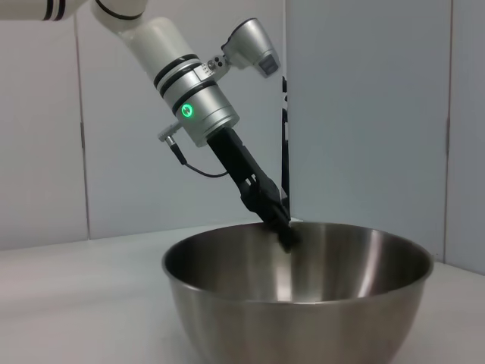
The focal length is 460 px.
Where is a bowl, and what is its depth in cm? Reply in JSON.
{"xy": [246, 311], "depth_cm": 27.9}
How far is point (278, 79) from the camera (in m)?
0.968
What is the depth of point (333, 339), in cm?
27.8
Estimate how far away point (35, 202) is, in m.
0.789
